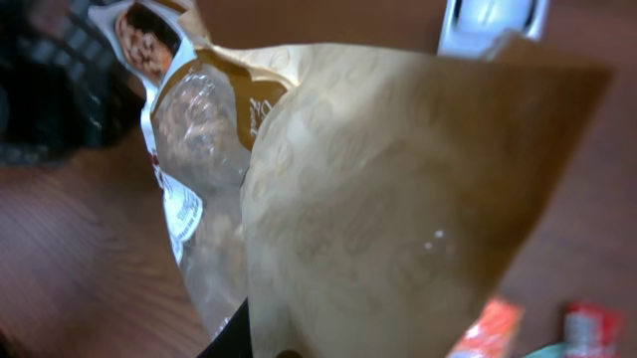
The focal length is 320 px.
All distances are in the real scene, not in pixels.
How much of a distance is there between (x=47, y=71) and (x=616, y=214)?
502mm

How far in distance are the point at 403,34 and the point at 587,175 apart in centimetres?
26.3

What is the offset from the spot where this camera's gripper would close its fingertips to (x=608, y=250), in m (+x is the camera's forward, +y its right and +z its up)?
(0.204, 0.274, -0.033)

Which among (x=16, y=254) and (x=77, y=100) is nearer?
(x=77, y=100)

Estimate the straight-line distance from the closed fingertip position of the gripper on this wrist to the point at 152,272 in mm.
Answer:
390

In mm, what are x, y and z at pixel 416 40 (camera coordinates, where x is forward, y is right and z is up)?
(412, 129, 177)

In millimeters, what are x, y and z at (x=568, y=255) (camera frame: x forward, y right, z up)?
(305, 242, -74)

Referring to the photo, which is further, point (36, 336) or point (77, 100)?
point (36, 336)

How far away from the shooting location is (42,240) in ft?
1.554

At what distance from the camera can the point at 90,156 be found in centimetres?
49.7

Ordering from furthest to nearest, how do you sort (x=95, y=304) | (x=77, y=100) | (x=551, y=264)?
(x=95, y=304), (x=551, y=264), (x=77, y=100)

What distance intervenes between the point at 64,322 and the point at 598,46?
73.4 cm

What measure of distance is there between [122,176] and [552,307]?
545 millimetres

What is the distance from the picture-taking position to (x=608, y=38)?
0.353m

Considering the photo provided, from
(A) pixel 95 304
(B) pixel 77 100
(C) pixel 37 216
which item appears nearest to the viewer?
(B) pixel 77 100

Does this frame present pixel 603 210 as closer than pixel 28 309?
Yes

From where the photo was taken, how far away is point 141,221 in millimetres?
439

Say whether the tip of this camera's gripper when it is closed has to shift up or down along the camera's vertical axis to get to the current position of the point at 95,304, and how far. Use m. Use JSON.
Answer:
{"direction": "down", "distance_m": 0.132}

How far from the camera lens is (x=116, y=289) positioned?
418 millimetres

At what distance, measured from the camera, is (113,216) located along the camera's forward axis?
1.485 ft

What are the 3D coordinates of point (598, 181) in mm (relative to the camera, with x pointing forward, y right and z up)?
(316, 280, -4)

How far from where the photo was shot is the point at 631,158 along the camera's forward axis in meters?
0.315

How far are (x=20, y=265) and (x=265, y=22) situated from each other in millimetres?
510

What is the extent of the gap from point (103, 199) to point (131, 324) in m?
0.482

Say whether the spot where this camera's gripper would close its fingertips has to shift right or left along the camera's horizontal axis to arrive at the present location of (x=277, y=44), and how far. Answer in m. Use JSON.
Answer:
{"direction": "left", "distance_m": 0.056}

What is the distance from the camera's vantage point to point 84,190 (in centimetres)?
48.0

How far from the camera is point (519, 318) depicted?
302 mm
